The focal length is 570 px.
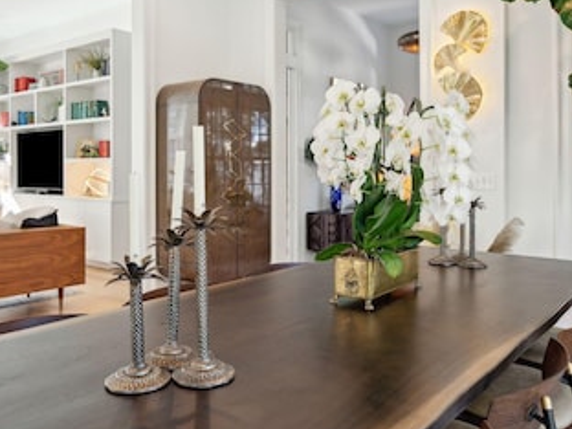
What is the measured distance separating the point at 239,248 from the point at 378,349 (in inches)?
140

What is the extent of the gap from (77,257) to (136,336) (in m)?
4.04

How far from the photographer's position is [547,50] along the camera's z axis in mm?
3429

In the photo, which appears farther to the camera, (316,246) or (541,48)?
(316,246)

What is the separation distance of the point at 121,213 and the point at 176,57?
2.29 m

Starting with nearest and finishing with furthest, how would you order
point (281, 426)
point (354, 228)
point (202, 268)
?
point (281, 426)
point (202, 268)
point (354, 228)

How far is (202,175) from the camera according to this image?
105 cm

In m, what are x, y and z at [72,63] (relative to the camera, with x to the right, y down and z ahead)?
(-2.67, -1.91, 6.99)

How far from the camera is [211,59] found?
5.05m

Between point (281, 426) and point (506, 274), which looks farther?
point (506, 274)

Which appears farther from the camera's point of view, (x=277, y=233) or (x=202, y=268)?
(x=277, y=233)

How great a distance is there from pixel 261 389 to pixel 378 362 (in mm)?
261

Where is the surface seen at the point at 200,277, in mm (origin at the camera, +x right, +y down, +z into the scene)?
(-157, 114, 1066)

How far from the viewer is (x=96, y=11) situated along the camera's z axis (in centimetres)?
698

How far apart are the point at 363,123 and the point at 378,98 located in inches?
3.0

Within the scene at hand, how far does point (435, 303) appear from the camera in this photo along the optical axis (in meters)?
1.65

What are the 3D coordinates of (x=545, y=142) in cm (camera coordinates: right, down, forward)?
(162, -46, 349)

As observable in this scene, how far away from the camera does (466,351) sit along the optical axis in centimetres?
122

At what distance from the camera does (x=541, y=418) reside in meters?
1.14

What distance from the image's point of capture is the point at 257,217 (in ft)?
16.1

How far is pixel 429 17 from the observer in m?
3.90

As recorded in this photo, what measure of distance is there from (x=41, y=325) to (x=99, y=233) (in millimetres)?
5233

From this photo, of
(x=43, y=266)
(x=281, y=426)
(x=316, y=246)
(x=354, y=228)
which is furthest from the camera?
(x=316, y=246)
